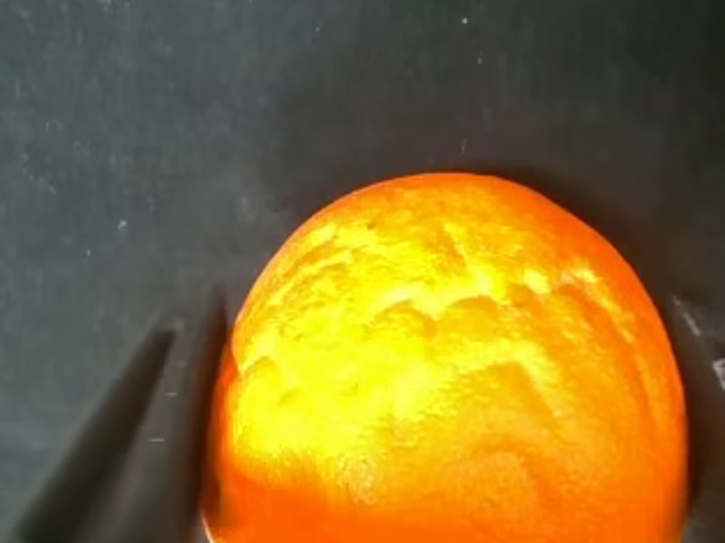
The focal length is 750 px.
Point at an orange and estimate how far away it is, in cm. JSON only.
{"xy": [449, 500], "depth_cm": 8.8}
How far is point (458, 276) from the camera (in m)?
0.095
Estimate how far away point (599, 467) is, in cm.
9.1
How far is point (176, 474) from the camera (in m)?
0.093
